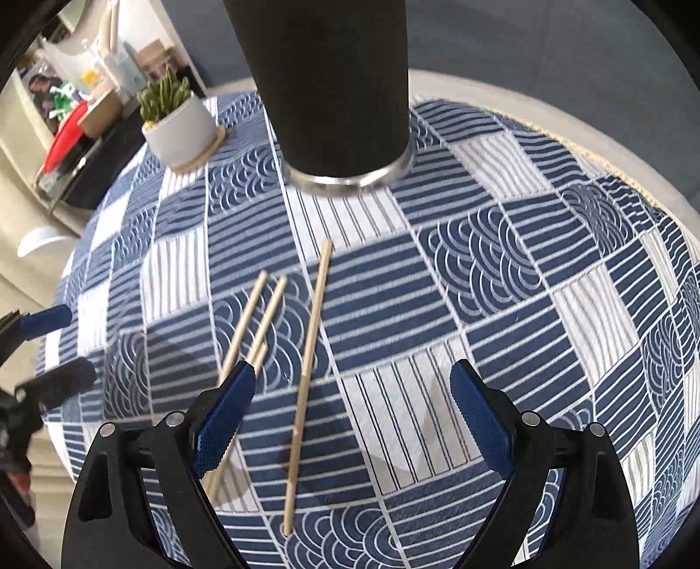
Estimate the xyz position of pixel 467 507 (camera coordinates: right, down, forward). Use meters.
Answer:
(0.063, 0.114, 0.098)

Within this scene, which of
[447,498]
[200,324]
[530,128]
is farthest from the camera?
[530,128]

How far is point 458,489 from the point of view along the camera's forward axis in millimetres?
104

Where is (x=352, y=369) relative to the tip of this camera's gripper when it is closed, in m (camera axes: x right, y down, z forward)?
(0.001, 0.004, 0.008)

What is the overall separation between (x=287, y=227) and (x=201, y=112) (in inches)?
6.95

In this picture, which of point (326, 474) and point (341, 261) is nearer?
point (326, 474)

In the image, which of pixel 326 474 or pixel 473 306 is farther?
pixel 473 306

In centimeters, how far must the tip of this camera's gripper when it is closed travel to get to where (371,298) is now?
4.1

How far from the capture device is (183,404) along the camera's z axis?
0.466 ft

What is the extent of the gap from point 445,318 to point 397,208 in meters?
0.078

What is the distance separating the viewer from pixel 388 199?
173 millimetres

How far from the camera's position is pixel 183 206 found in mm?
210

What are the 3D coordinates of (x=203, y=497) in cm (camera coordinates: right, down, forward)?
(-3.4, 4.8, 4.3)

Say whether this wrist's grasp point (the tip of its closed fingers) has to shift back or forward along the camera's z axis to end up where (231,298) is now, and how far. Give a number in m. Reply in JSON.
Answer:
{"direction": "forward", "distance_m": 0.035}

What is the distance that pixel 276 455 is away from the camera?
125 millimetres

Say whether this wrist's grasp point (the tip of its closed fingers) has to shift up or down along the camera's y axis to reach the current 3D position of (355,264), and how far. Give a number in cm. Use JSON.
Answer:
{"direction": "up", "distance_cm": 5.3}

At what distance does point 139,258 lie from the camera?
0.198 metres

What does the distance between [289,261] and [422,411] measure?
0.118 meters

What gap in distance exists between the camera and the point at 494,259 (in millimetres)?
146

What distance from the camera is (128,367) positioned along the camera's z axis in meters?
0.158

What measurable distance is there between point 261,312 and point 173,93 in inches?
9.65

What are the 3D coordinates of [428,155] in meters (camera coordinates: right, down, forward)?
(0.062, -0.107, 0.185)

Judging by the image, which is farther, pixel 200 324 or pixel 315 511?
pixel 200 324

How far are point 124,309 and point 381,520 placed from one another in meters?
0.254

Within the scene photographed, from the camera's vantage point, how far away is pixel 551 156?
0.170 metres

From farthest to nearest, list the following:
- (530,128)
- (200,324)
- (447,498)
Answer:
(530,128) → (200,324) → (447,498)

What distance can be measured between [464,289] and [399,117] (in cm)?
12.2
